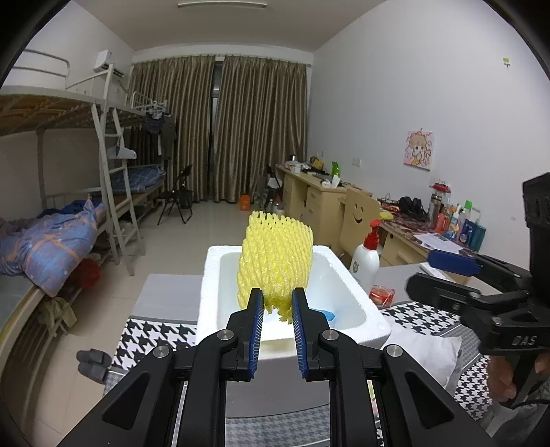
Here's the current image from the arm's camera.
Question: How far from the surface at (359, 317) is the surface at (151, 247)?
1) 8 ft 2) 5 ft 3) 2 ft 4) 3 ft
Answer: 1)

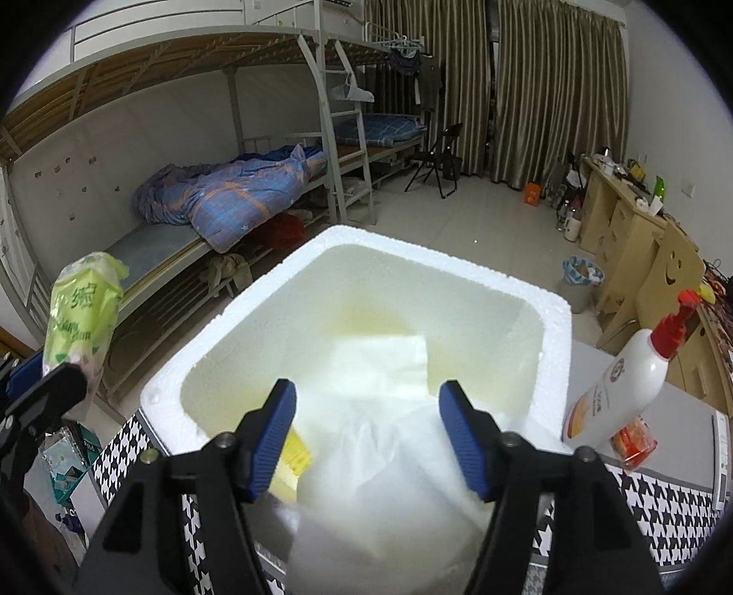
Question: How far from the surface at (264, 137) is the surface at (400, 149)?
1) 5 ft 2) 2 ft 3) 3 ft 4) 1 ft
Answer: 1)

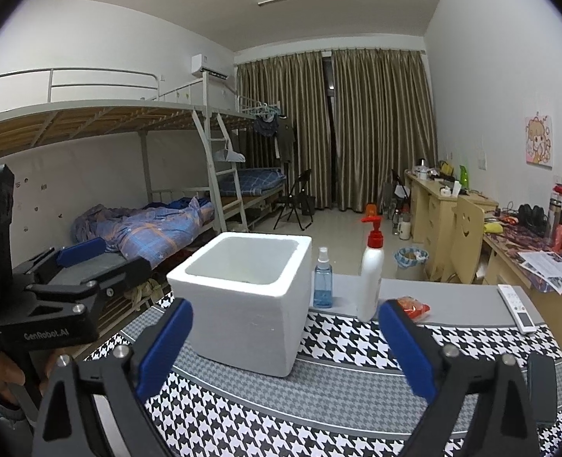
Question: How far from the surface at (441, 247) is the surface at (382, 118)?
1) 8 ft 2) 5 ft
Answer: 1)

